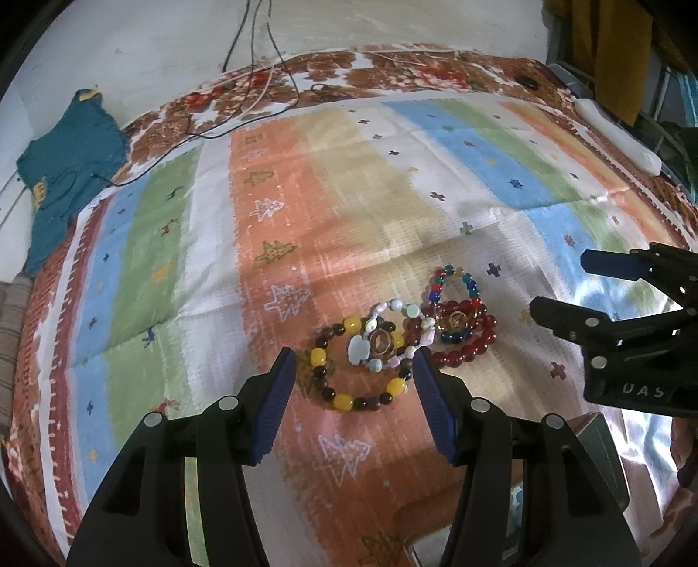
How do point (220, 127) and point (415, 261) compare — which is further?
point (220, 127)

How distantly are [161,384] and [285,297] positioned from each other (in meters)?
0.142

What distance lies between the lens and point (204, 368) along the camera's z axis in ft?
0.623

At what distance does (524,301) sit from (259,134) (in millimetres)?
472

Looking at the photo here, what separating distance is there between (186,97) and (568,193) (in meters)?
0.964

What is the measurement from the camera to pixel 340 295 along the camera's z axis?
0.748ft

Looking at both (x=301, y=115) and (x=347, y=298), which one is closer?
(x=347, y=298)

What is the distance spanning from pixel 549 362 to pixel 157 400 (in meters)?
0.341

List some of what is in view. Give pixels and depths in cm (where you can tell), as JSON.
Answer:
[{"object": "yellow-and-brown bracelet", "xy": [345, 401]}, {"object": "striped cloth", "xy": [306, 183], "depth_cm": 31.2}, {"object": "gold ring", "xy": [456, 321]}, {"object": "pale shell bracelet", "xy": [384, 314]}, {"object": "dark red bracelet", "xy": [476, 345]}, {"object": "teal garment", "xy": [66, 166]}]

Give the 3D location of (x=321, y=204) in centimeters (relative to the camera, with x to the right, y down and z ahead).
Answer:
(-3.6, -9.4, 29.1)

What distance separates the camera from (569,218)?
0.893 ft

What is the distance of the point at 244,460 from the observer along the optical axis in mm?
61

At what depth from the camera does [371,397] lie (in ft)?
0.596

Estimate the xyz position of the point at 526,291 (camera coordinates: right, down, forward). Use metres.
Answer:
(0.165, 0.004, 0.219)

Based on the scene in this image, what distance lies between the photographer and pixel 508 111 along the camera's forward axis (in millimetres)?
486

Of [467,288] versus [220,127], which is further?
[220,127]

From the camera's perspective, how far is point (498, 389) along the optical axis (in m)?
0.179

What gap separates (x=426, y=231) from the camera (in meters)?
0.260
